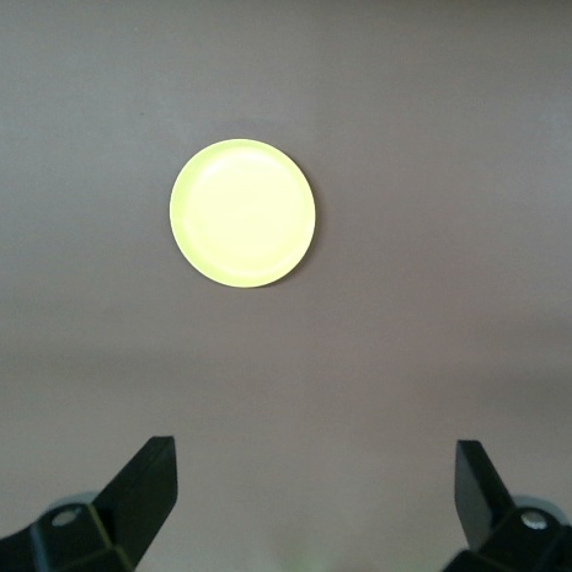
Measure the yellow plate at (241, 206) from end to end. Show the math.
Physical span ~ 18.5 cm
Edge pixels: (189, 160), (294, 266)
Apparent span = sqrt((294 - 189)**2 + (266 - 160)**2) = 149 px
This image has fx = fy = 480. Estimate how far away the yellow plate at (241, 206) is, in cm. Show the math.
Distance = focal length * physical span / apparent span = 480 * 18.5 / 149 = 59.6 cm
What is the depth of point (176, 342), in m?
0.646
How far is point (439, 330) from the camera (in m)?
0.628
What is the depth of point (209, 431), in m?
0.663
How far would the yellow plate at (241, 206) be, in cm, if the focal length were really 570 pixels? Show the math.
Distance = focal length * physical span / apparent span = 570 * 18.5 / 149 = 70.8 cm
